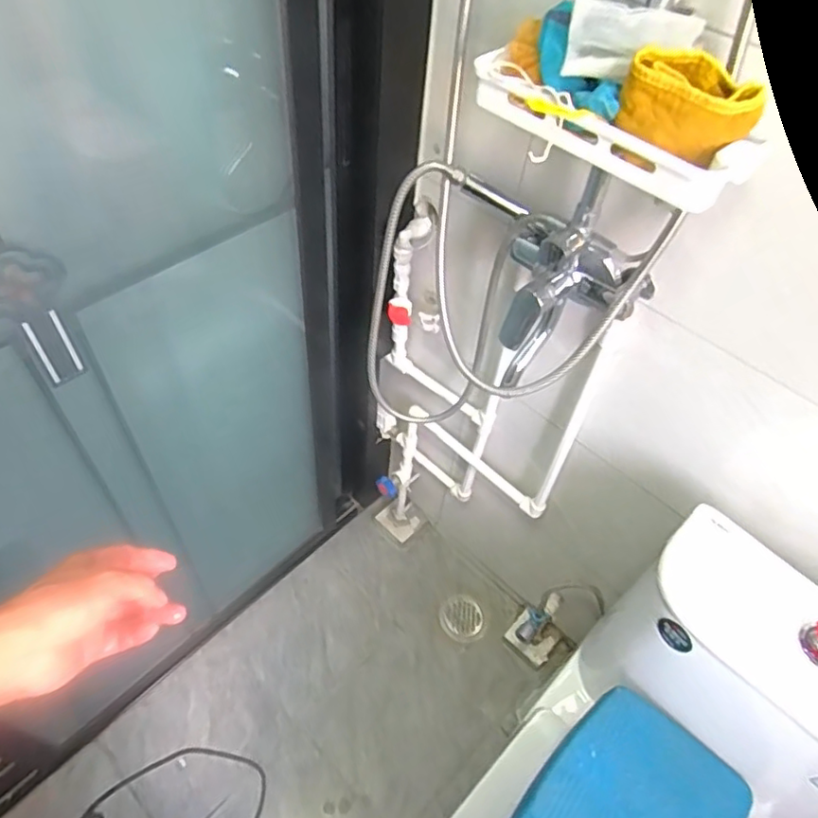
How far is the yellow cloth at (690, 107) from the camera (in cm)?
53.9
